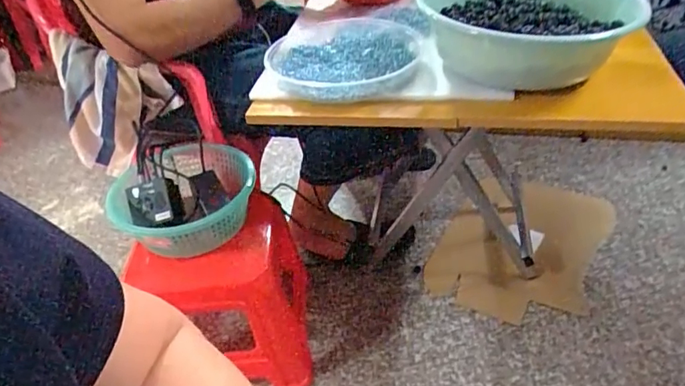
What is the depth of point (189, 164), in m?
0.85
